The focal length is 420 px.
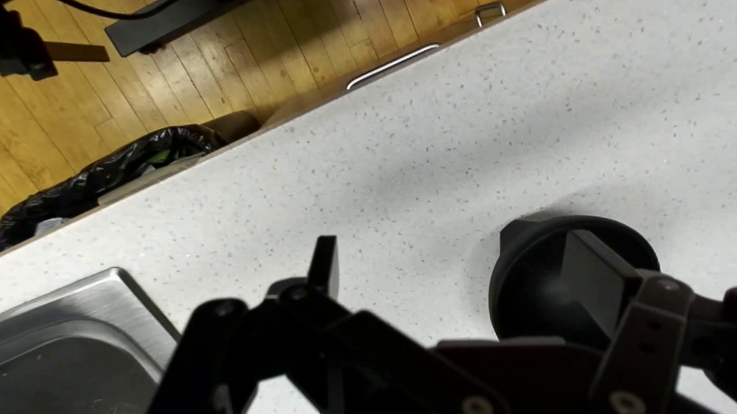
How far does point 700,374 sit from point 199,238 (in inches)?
19.27

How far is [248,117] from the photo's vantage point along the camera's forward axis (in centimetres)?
109.4

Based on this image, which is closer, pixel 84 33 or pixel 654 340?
pixel 654 340

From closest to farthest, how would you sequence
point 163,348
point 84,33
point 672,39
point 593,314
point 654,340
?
point 654,340 → point 593,314 → point 672,39 → point 163,348 → point 84,33

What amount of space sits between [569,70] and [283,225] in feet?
0.79

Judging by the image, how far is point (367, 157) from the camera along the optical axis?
0.32 metres

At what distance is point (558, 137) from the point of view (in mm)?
324

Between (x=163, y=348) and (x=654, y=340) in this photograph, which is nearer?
(x=654, y=340)

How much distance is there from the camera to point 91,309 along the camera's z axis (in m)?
0.34

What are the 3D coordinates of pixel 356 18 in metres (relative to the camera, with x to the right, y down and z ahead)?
(-0.041, -0.487, 1.080)

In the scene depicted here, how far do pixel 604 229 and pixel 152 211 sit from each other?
0.33m

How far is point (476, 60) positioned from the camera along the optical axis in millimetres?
297

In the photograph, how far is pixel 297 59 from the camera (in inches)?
43.46

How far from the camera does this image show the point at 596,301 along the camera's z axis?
13.8cm

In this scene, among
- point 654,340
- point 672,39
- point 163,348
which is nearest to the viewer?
point 654,340

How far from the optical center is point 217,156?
30.8cm

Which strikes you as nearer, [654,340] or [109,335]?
[654,340]

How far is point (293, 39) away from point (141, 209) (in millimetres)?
885

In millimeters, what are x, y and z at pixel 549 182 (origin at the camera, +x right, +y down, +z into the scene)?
(142, -21, 338)

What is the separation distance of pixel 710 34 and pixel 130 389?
0.54 meters

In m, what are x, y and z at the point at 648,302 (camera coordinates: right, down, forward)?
(0.068, 0.023, 0.105)

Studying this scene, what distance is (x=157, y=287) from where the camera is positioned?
34.0 cm

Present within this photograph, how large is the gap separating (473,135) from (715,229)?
236mm
